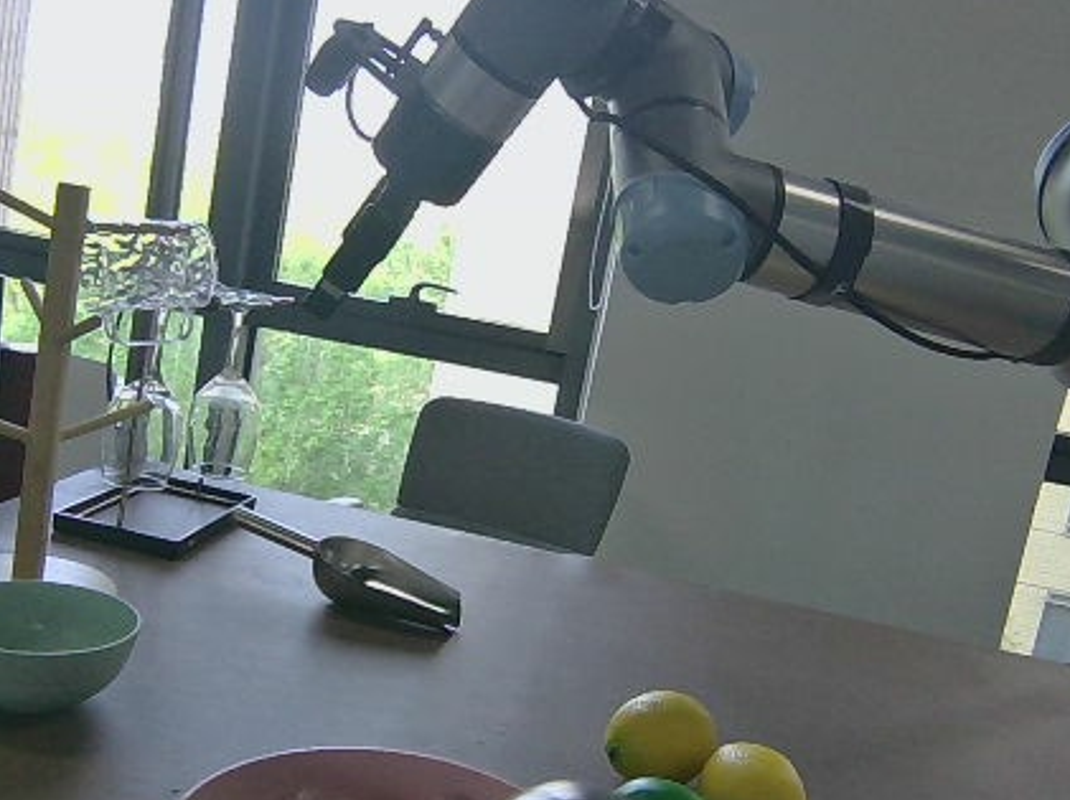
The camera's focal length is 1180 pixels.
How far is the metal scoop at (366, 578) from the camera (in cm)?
113.8
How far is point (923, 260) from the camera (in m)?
0.74
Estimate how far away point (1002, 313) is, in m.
0.75
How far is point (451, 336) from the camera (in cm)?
289.5
